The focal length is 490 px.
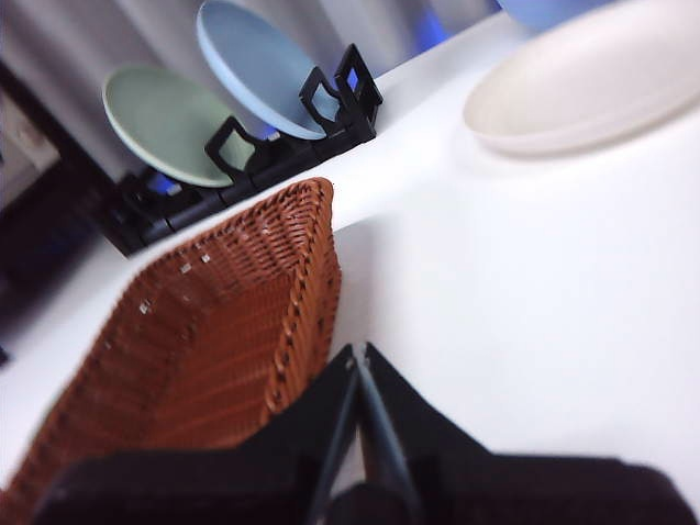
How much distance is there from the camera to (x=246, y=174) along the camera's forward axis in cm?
64.1

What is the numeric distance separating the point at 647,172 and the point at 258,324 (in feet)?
0.91

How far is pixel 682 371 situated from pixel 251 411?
227mm

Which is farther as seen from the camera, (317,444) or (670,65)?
(670,65)

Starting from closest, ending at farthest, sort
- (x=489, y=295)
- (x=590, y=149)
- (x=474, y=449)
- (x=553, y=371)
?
1. (x=474, y=449)
2. (x=553, y=371)
3. (x=489, y=295)
4. (x=590, y=149)

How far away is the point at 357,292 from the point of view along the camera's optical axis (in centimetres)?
36.0

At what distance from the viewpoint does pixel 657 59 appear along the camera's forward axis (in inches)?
14.51

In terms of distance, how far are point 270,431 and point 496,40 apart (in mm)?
636

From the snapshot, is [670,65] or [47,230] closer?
[670,65]

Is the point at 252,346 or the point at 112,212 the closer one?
the point at 252,346

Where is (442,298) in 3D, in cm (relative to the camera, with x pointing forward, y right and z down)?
(30.6, 5.7, 2.2)

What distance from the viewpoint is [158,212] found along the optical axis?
2.329ft

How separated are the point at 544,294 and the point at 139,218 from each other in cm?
62.3

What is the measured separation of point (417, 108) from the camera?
0.58 m

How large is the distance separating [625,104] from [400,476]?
363mm

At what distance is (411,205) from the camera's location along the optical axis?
0.41m

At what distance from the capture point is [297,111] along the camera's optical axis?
2.004ft

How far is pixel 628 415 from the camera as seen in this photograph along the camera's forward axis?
0.20m

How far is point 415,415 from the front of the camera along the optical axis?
91mm

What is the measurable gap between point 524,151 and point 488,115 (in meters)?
0.08

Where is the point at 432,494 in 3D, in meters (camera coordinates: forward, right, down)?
(0.061, 0.010, 0.028)

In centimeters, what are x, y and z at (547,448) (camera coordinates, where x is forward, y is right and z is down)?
(20.5, 8.2, 7.7)

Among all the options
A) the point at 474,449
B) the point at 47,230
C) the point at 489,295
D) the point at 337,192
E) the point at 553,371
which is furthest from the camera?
the point at 47,230
